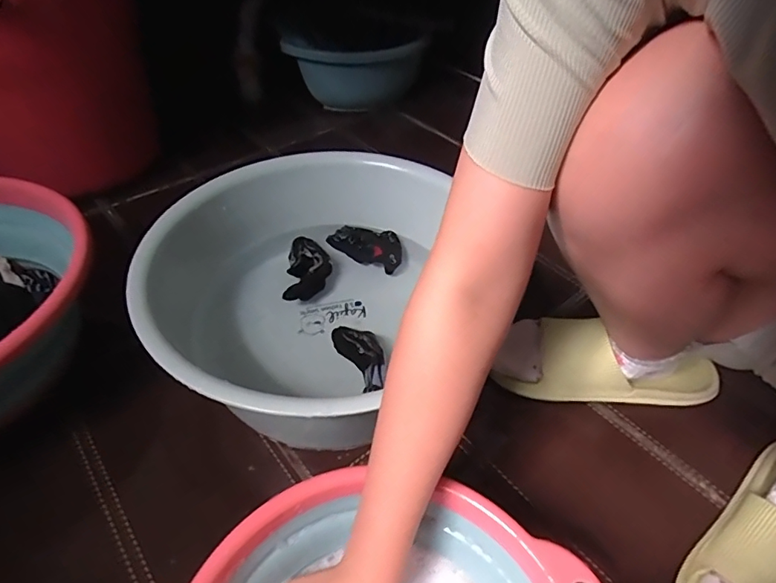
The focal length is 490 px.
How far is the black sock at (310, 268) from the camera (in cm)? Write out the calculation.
Endpoints: (304, 236), (304, 301)
True span ≈ 8.5 cm
Span in pixels = 301 - 236 = 65 px
Depth = focal length · true span / span in pixels = 490 · 8.5 / 65 = 64.1 cm
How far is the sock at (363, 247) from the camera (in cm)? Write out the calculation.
Endpoints: (329, 235), (401, 263)
True span ≈ 10.6 cm
Span in pixels = √((401 - 329)² + (263 - 235)²) = 77 px
Depth = focal length · true span / span in pixels = 490 · 10.6 / 77 = 67.5 cm
